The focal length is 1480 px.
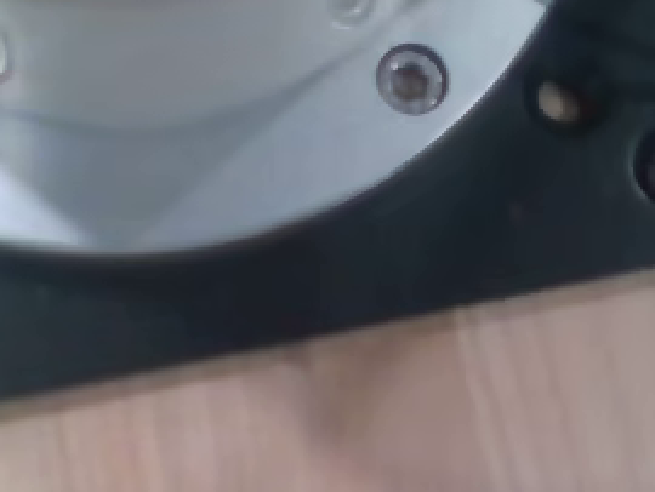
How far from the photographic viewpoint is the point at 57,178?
0.150m

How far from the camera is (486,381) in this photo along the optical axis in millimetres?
189

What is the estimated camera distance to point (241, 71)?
0.397 feet

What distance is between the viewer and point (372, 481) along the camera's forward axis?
18.6 centimetres

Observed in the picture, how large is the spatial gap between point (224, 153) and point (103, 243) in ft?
0.089

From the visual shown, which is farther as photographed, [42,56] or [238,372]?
[238,372]

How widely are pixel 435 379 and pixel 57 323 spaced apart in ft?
0.164

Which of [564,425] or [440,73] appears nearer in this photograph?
[440,73]

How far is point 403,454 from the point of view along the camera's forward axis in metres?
0.187

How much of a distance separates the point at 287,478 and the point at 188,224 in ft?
0.126

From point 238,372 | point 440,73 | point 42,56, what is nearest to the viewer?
point 42,56

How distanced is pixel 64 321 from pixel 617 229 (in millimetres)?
72

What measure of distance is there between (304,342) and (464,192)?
3.0 cm

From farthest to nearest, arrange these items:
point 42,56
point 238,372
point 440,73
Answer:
point 238,372 > point 440,73 > point 42,56

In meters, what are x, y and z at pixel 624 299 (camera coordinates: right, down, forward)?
(0.039, 0.007, 0.193)

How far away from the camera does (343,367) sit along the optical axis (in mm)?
188

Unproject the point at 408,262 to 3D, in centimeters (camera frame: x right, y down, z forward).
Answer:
(0.9, 0.2, 17.0)

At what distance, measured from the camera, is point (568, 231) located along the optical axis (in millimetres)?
190

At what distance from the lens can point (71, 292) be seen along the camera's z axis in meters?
0.166

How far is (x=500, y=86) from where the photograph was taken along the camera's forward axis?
17.4 centimetres

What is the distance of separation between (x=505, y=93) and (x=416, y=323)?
34 millimetres

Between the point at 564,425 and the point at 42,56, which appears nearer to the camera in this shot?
the point at 42,56

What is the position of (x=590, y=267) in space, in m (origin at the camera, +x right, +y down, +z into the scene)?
(0.034, 0.003, 0.189)
